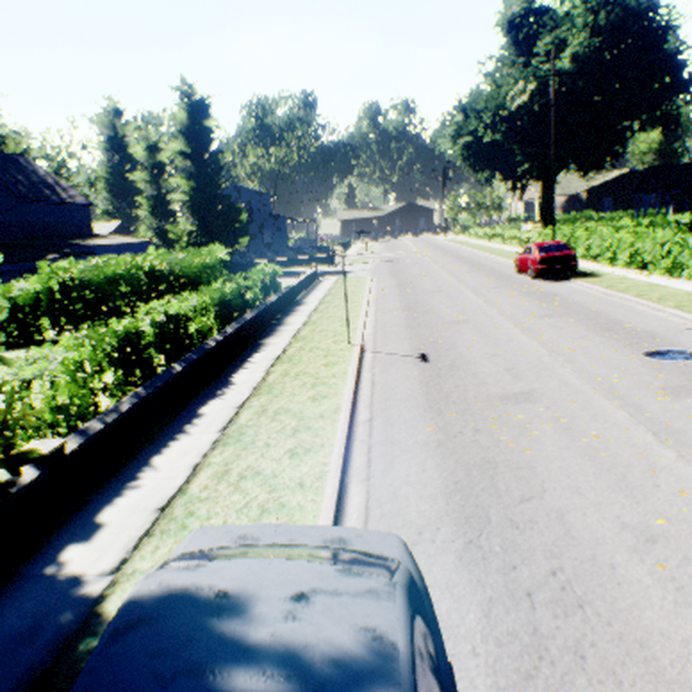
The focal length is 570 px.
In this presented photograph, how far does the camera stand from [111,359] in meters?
11.2

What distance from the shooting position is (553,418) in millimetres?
9388

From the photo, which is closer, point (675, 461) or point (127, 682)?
point (127, 682)

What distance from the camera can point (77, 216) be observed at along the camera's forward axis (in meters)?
45.2

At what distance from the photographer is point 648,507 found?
6494 millimetres

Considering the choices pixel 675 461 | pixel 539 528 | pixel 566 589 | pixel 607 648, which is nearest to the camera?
pixel 607 648

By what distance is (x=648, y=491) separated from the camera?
270 inches

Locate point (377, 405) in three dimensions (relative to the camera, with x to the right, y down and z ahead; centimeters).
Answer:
(54, 112, 1067)

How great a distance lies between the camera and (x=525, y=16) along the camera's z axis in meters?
55.0

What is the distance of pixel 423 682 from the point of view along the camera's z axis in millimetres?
2420

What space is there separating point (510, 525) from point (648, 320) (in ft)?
40.8

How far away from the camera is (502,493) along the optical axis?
7014 millimetres

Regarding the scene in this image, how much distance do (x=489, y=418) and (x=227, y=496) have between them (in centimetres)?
464

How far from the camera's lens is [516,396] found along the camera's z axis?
10.6 meters

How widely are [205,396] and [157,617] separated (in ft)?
30.9

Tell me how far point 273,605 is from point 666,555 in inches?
181

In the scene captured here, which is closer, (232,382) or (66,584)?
(66,584)

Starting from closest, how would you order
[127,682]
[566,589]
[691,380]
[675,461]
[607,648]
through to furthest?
[127,682], [607,648], [566,589], [675,461], [691,380]

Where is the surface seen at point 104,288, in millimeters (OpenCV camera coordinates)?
(-8925, -2120, 20394)

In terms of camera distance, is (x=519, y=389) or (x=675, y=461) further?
(x=519, y=389)

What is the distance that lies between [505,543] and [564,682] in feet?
6.00

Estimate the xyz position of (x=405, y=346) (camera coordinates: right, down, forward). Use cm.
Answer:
(154, 4, 1543)

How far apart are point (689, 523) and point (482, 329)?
36.4ft
